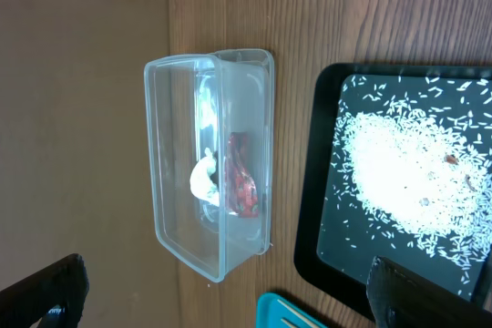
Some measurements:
**For alignment with the wooden stick @ (298, 314), how should the TCP move sideways and vertically in the tool frame? Tell me briefly.**
4 inches right and 13 inches down.

**Along the gripper's pointing direction, how far is the fingertip plane from the wooden stick @ (298, 314)? Tell me briefly.**
About 10 inches.

